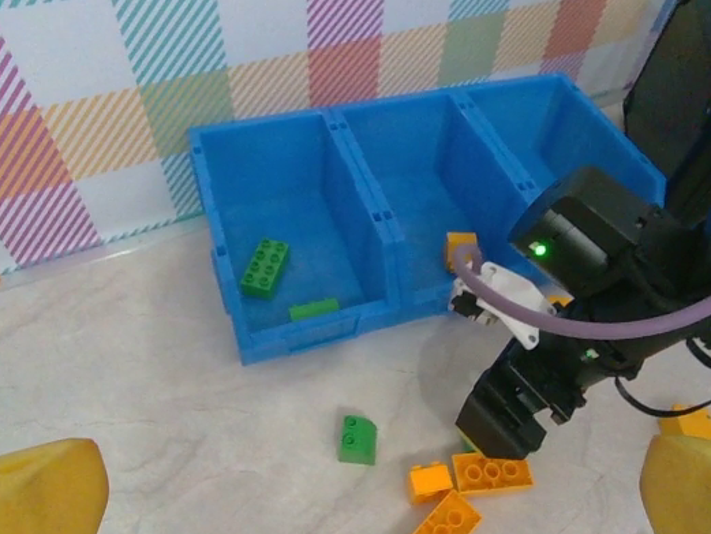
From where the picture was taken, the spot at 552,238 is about 32.5 cm away.
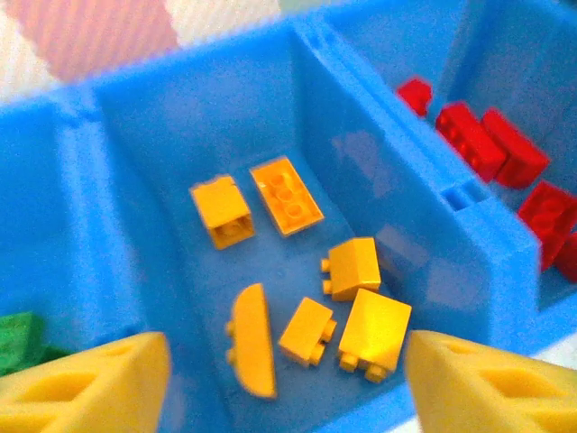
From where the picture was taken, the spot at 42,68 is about 22.7 cm away.
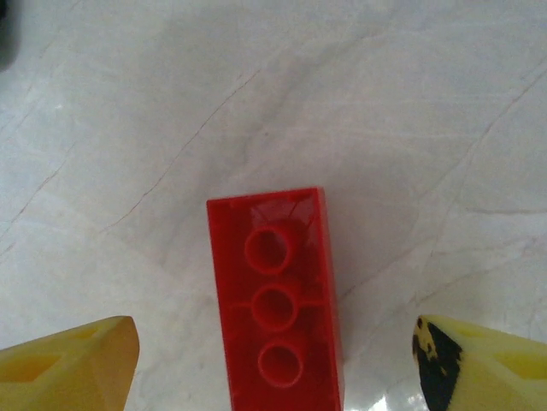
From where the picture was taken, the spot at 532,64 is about 9.3 cm away.
